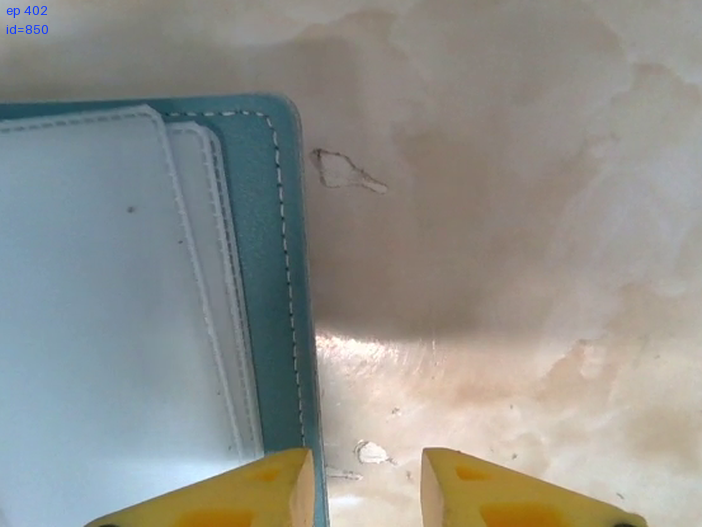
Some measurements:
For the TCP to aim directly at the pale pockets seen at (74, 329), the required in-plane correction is 2.4 inches to the left and 0.7 inches up.
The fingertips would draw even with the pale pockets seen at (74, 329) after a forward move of 0.8 inches.
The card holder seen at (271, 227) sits 2.0 inches from the gripper's fingertips.
